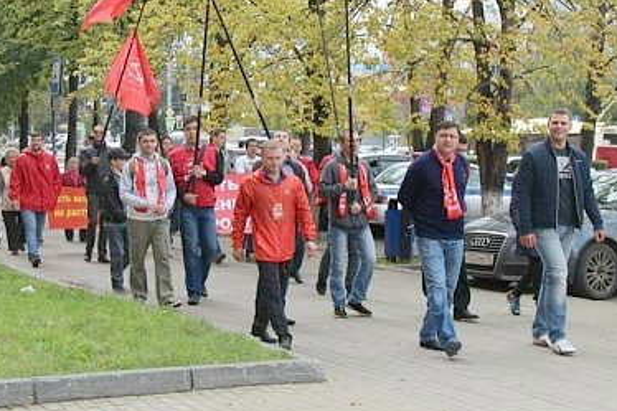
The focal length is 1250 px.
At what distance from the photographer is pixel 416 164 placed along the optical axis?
10537mm

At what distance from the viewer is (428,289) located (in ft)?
34.2

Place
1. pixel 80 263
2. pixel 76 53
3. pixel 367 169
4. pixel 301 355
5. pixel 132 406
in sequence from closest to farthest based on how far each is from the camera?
pixel 132 406 < pixel 301 355 < pixel 367 169 < pixel 80 263 < pixel 76 53

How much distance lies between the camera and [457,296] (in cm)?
1266

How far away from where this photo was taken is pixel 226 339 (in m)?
9.86

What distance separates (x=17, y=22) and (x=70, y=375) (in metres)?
22.3

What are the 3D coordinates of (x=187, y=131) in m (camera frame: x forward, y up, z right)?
(14.16, 0.84, -1.37)

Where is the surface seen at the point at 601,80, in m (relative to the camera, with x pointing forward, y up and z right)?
(17.79, 1.78, 4.15)

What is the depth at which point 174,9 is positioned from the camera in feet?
68.9

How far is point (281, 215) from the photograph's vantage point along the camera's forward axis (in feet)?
34.3

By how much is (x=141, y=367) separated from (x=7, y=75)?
23808mm

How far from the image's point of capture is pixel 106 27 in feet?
88.5

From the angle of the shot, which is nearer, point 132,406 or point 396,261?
point 132,406

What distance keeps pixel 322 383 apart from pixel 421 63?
8.99 meters

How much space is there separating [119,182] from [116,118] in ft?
203

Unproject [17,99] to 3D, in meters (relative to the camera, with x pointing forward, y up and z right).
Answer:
(33.69, 2.84, -7.84)

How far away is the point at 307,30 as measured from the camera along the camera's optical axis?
18.6m

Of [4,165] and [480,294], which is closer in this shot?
[480,294]

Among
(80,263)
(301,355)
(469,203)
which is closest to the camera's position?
(301,355)

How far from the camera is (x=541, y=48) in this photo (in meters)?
16.9

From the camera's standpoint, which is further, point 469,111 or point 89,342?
point 469,111

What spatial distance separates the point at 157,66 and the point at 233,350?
1435 centimetres

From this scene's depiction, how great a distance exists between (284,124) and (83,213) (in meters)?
4.08
